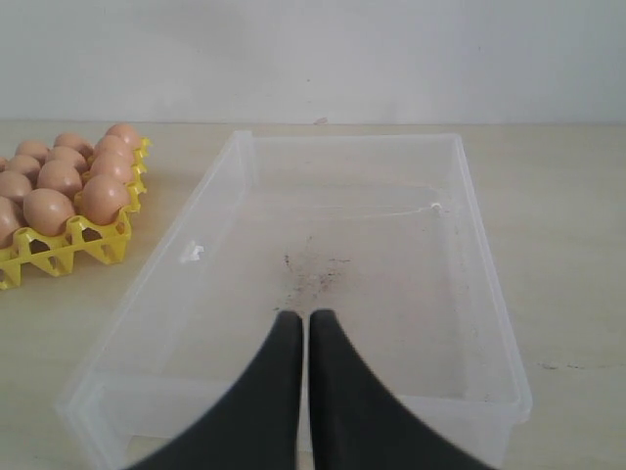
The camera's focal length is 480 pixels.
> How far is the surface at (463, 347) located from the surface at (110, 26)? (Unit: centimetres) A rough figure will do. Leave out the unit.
66
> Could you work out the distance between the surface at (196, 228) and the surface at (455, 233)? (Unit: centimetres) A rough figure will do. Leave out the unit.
24
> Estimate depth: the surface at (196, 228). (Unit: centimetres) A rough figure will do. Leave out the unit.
43
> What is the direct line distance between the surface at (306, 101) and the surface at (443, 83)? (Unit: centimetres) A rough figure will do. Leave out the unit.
19
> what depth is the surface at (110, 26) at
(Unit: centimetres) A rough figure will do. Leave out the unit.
71
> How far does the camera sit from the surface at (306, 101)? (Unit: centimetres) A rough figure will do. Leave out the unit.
69
